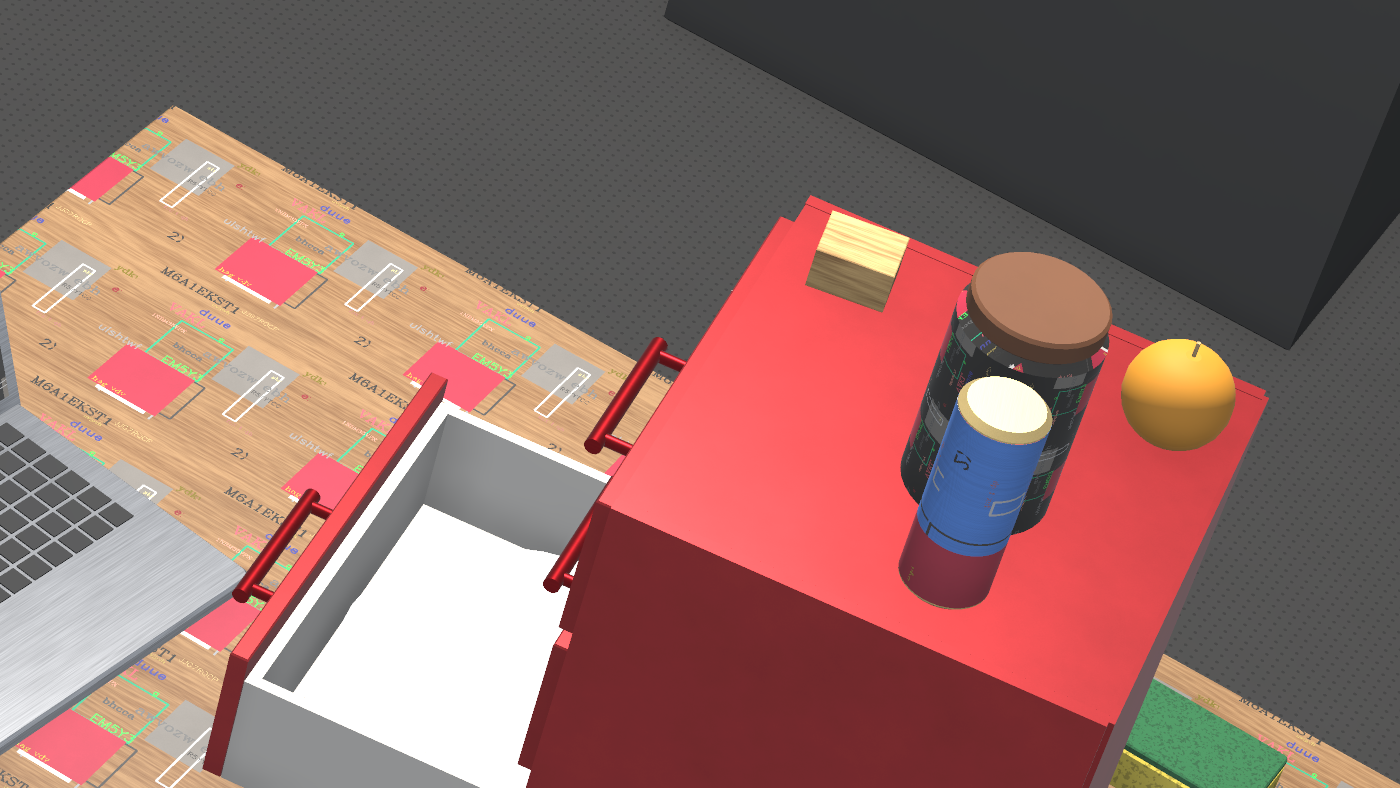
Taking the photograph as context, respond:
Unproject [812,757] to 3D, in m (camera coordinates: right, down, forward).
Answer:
(0.063, 0.205, 2.766)

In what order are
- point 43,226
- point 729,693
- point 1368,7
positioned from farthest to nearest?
point 1368,7 → point 43,226 → point 729,693

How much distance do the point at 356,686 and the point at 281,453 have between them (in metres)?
0.244

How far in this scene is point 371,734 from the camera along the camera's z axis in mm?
2907

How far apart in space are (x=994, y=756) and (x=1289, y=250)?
1.939m

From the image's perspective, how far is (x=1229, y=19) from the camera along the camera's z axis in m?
4.492

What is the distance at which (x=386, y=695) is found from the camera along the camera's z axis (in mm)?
3035

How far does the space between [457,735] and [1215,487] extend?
1.670 ft

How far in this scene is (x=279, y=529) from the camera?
3.061m

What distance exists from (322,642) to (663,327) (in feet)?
4.706

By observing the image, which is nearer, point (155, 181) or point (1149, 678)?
point (1149, 678)

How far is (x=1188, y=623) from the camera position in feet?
14.183

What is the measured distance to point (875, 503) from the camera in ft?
9.093

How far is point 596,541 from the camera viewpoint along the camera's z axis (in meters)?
2.752

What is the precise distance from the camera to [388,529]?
10.200 ft

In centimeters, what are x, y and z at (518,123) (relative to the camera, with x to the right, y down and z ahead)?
(-17.2, -25.6, 463.5)

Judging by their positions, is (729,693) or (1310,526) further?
(1310,526)
